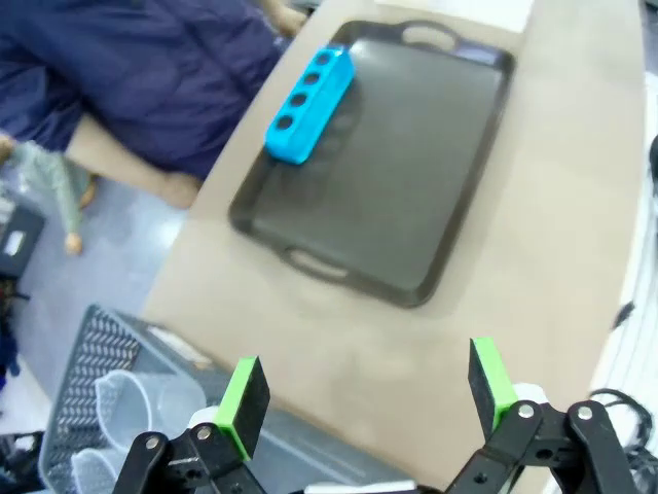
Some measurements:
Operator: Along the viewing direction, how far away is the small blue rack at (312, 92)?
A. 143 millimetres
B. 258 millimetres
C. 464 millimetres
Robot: C
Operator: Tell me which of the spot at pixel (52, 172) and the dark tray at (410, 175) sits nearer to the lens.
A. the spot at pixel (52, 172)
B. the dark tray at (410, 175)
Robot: B
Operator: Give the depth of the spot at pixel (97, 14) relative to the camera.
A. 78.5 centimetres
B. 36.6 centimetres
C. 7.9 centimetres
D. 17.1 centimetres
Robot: B
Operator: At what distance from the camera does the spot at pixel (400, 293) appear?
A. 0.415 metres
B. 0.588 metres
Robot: A
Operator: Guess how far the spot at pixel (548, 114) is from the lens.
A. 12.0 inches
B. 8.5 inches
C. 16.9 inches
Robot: C
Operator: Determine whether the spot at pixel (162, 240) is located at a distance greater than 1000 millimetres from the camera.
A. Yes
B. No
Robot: A
